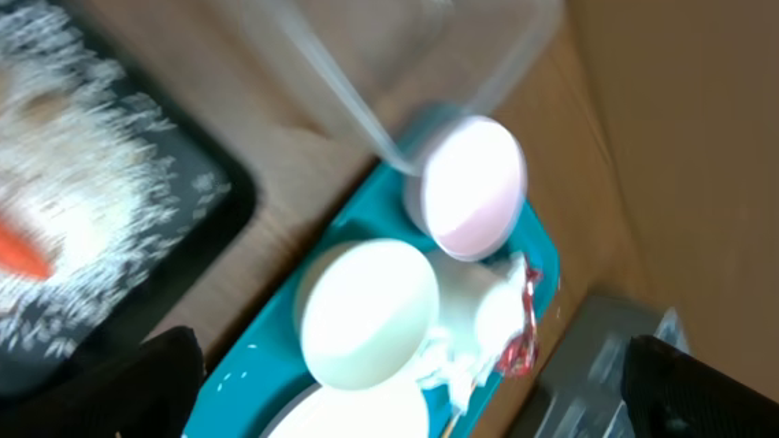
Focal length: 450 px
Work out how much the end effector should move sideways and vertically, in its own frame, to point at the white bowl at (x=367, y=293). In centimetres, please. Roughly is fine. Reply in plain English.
The in-plane displacement from the gripper axis to the white bowl at (x=367, y=293) amounts to 4 cm to the left and 17 cm down.

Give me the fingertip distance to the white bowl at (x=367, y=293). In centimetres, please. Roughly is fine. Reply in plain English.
From the end effector fingertips to the white bowl at (x=367, y=293) it is 29 cm.

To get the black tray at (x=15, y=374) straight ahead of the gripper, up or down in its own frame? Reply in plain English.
In the gripper's own frame, pointing straight at the black tray at (x=15, y=374) requires the gripper to move down.

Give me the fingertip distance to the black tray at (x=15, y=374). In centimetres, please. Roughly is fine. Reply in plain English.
From the end effector fingertips to the black tray it is 27 cm.

